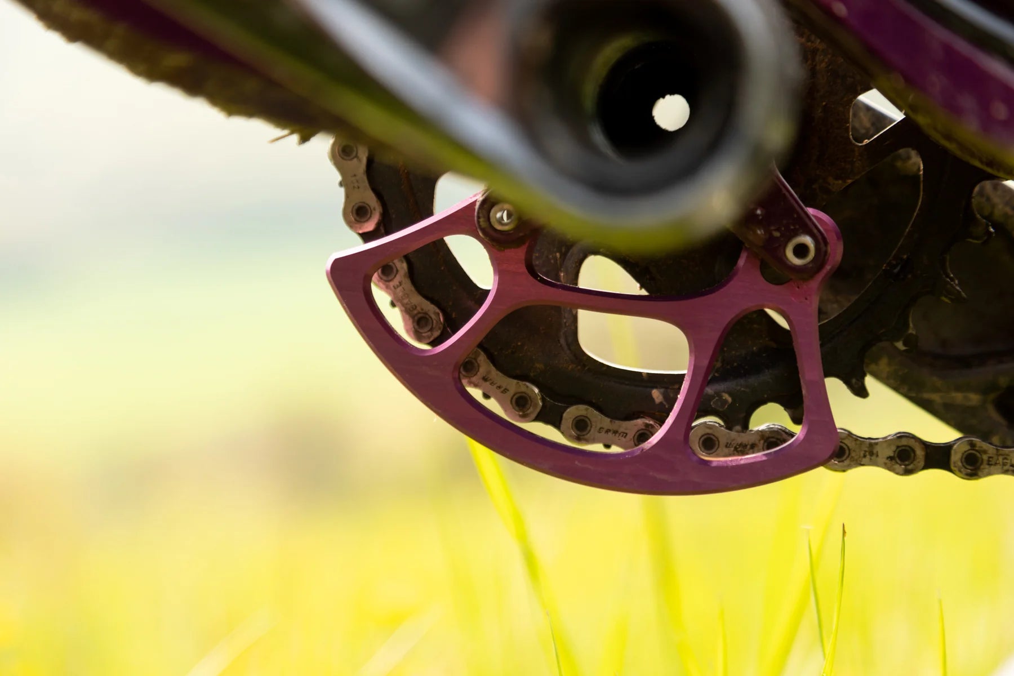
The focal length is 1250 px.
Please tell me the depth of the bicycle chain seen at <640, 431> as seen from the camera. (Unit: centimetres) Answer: 24.8 cm
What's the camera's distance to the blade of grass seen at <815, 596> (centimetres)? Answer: 24.0 cm
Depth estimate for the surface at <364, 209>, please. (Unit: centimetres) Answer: 25.4 cm
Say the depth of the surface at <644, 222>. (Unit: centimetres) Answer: 15.9 cm
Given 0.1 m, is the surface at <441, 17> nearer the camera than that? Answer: Nope
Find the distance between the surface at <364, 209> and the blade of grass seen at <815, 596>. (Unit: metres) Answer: 0.117 m
